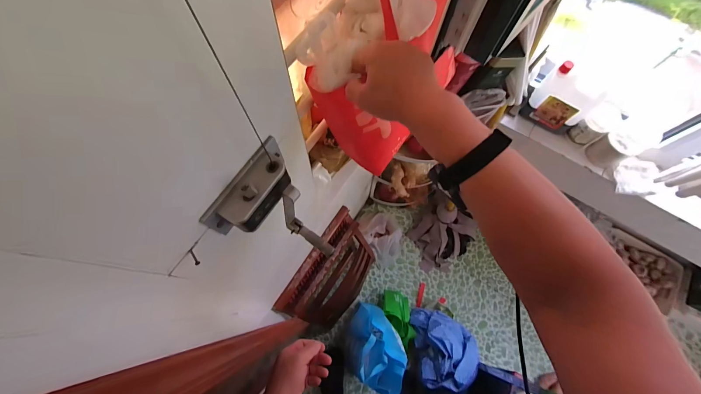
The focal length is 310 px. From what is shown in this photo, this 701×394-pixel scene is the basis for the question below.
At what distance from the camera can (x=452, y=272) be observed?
1457 mm

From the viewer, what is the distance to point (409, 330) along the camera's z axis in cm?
130.8

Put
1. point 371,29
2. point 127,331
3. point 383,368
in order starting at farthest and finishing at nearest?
1. point 383,368
2. point 371,29
3. point 127,331

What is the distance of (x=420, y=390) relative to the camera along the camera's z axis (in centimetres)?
121.9

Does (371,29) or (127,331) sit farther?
(371,29)

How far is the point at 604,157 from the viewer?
95.4 centimetres

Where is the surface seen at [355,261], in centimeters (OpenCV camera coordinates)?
(2.2, 28.2, 133.0)

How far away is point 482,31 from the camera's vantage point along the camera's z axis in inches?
14.28

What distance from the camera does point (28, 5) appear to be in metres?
0.22

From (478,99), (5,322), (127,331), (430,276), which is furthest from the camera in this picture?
(430,276)

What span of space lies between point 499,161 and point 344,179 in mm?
615

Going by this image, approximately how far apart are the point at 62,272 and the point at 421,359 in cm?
125.3

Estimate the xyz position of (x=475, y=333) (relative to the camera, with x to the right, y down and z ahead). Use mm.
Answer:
(553, 608, 1358)

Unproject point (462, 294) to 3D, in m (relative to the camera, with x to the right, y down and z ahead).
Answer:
(0.522, 0.455, 1.427)

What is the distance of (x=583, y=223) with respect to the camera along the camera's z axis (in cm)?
28.2

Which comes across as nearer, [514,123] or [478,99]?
[478,99]

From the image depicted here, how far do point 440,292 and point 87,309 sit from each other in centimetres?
136.6

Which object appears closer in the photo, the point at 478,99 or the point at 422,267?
the point at 478,99

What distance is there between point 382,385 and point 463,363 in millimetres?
347

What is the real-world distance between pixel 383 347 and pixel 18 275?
40.34 inches

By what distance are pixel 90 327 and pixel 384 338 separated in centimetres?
93.6

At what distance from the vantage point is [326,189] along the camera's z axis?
2.738 feet

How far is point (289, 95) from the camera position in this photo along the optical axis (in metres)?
0.37
